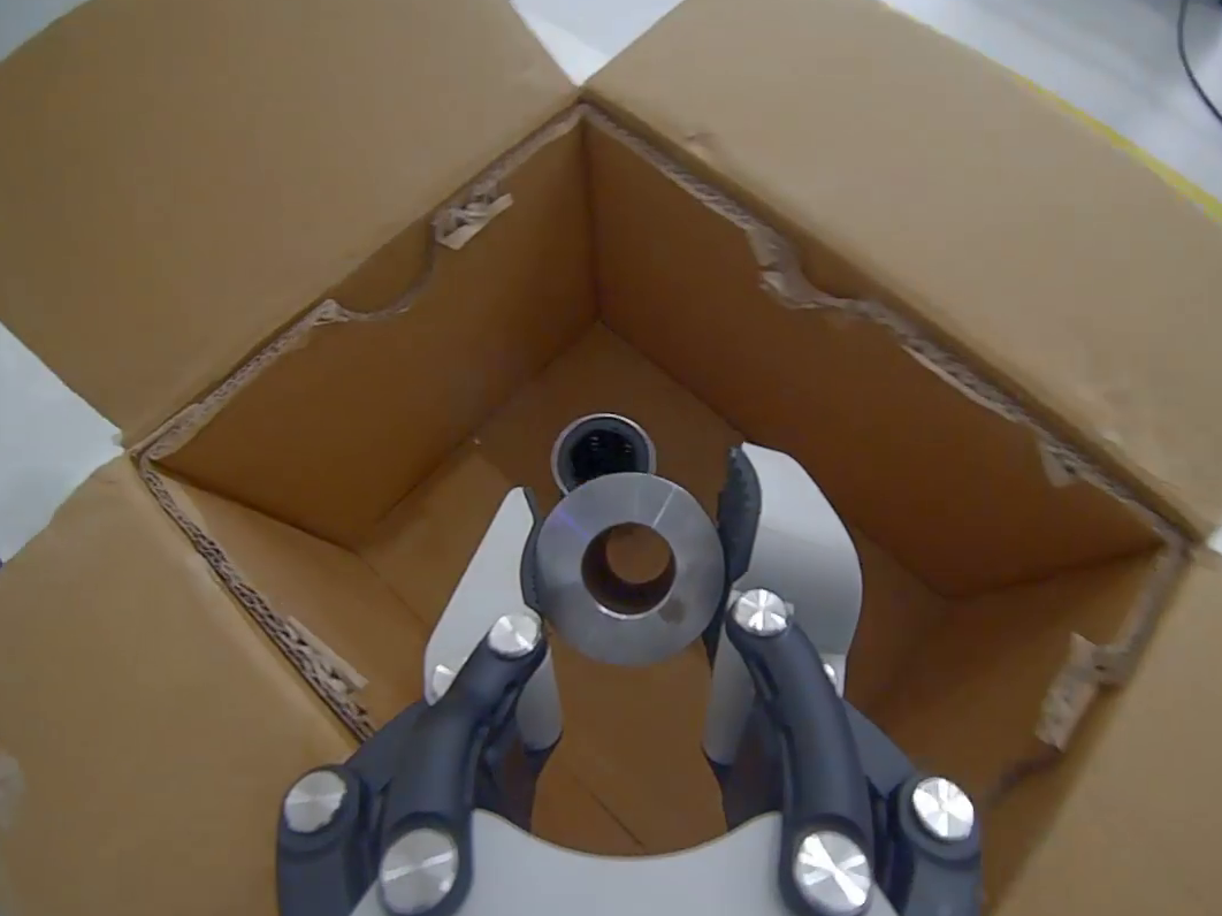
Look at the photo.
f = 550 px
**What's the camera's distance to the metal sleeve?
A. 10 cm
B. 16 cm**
A

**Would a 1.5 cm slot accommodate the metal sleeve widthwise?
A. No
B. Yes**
A

